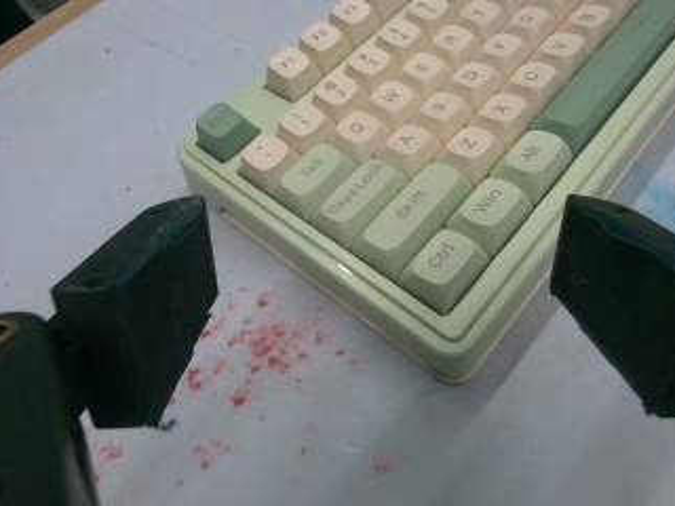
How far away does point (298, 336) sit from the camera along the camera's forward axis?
0.161m

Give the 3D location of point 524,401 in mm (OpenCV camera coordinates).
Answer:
(54, 43, 130)

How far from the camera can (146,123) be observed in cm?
25.7

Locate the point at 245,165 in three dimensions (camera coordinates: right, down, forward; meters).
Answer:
(-0.032, -0.031, 0.165)

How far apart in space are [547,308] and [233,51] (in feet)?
0.758

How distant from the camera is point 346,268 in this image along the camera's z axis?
143 millimetres

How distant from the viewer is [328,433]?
0.140 meters

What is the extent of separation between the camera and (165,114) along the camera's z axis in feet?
0.843

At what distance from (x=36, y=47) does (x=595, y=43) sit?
0.373 meters

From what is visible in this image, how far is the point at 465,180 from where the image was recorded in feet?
0.472

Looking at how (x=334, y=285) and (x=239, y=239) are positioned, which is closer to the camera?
(x=334, y=285)

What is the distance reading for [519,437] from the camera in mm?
125

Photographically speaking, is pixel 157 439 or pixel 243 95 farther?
pixel 243 95

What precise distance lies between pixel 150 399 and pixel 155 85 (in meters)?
0.246

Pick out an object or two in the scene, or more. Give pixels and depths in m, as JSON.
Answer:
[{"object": "keyboard", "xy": [410, 127], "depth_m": 0.159}]

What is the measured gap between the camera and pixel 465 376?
0.438ft

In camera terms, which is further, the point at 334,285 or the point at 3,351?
the point at 334,285

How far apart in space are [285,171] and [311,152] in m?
0.011
